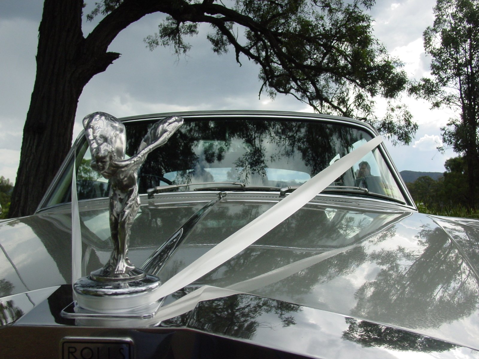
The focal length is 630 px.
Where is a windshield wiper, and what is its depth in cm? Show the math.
Position in the image: (212, 188)
Edge pixels: (146, 189), (280, 188)
Span in pixels = √((280 - 146)² + (189 - 188)²) = 134 px
Actual span ≈ 46.9 cm
Depth = focal length · actual span / span in pixels = 630 · 46.9 / 134 = 220.5 cm
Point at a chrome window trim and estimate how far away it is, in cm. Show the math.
Position in the image: (248, 116)
Edge pixels: (73, 144), (383, 144)
Span in pixels = 383 - 73 = 310 px
Actual span ≈ 117.8 cm
Depth = focal length · actual span / span in pixels = 630 · 117.8 / 310 = 239.4 cm
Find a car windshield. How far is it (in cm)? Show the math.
Position in the image: (243, 159)
Edge pixels: (70, 168), (382, 156)
Span in pixels = √((382 - 70)² + (168 - 156)²) = 312 px
Actual span ≈ 114.9 cm
Depth = focal length · actual span / span in pixels = 630 · 114.9 / 312 = 232.0 cm
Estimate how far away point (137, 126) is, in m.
2.40
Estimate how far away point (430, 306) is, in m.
1.42
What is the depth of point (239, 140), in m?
2.33
